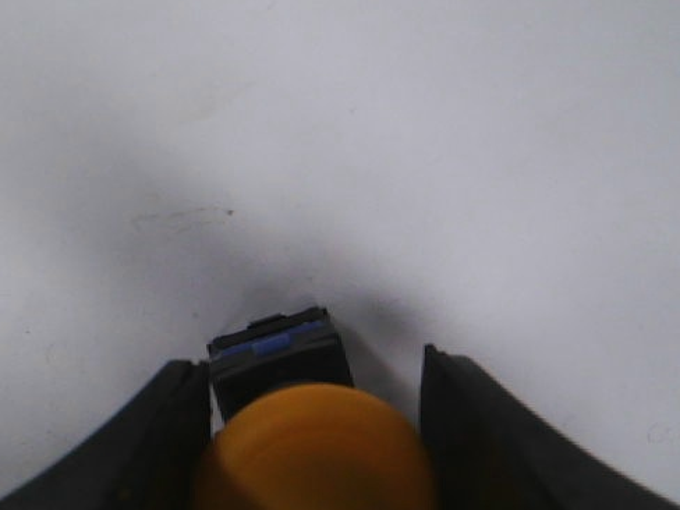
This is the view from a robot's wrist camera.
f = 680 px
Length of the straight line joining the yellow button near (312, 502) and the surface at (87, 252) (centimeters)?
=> approximately 9.4 cm
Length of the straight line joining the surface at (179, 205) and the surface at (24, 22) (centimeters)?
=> approximately 5.6 cm
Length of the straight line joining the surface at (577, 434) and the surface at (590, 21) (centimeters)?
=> approximately 11.2 cm
